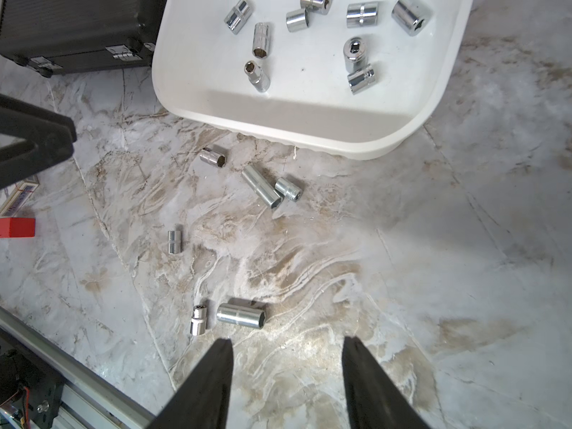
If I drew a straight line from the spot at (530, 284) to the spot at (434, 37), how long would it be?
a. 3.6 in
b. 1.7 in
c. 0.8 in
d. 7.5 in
d. 7.5 in
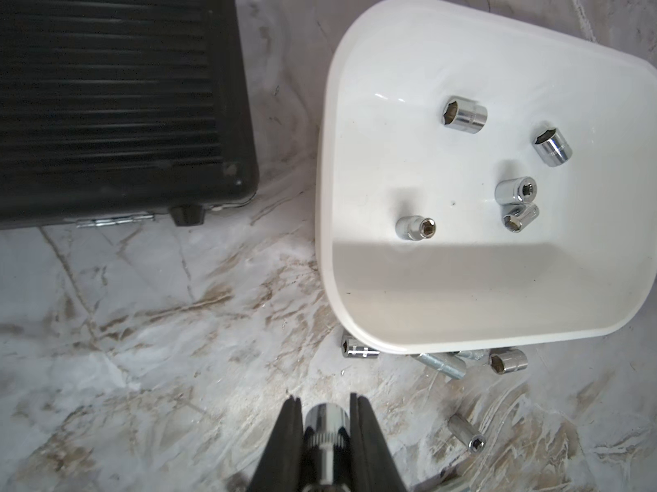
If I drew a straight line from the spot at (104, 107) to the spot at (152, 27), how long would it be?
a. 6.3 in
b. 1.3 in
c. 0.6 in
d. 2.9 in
b. 1.3 in
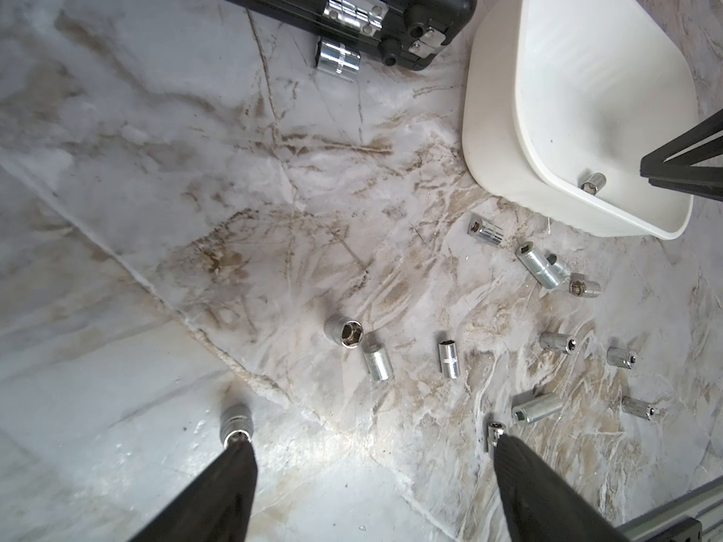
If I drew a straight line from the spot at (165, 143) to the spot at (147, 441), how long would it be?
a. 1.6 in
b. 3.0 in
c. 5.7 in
c. 5.7 in
